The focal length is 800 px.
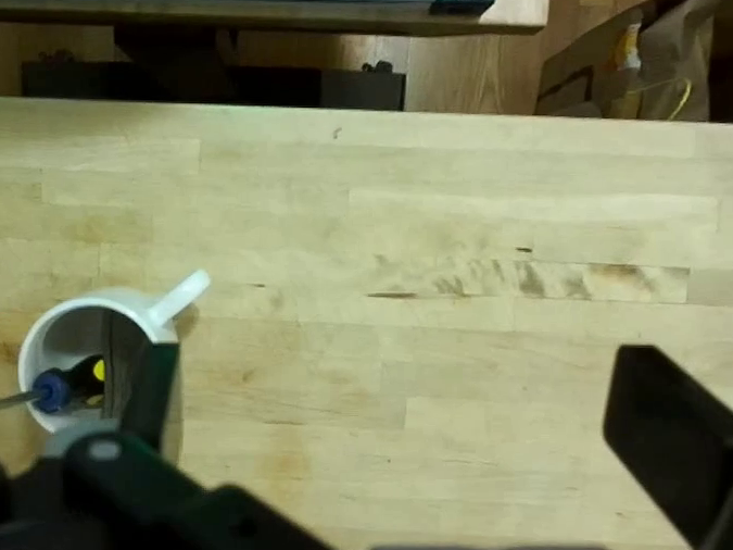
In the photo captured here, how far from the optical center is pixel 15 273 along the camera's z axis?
50.1 centimetres

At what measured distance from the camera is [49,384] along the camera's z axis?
411 millimetres

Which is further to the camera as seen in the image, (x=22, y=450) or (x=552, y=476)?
(x=552, y=476)

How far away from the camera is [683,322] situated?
55.4cm

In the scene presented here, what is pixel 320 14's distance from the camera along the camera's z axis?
55.8 centimetres

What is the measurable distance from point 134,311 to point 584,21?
1201mm

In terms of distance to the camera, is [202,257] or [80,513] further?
[202,257]

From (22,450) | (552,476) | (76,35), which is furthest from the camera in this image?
(76,35)

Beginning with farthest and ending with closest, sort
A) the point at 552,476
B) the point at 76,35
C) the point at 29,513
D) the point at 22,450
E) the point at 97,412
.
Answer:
the point at 76,35
the point at 552,476
the point at 22,450
the point at 97,412
the point at 29,513

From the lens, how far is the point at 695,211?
547mm

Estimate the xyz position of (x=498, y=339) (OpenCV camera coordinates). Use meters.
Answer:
(0.085, 0.043, 0.542)

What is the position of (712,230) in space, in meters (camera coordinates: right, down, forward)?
(0.217, -0.028, 0.550)

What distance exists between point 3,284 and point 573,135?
0.382 meters

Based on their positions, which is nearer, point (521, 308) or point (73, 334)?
point (73, 334)

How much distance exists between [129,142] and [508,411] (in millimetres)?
306

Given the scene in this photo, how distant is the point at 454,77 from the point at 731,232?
2.982ft

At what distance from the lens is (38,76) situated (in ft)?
3.992

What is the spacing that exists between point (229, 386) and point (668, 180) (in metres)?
0.310

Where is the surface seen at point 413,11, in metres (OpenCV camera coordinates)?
(0.030, -0.181, 0.563)

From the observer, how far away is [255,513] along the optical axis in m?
0.092

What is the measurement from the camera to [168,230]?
0.510 metres

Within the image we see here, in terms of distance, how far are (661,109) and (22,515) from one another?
111.3cm

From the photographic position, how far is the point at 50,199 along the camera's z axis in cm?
50.0
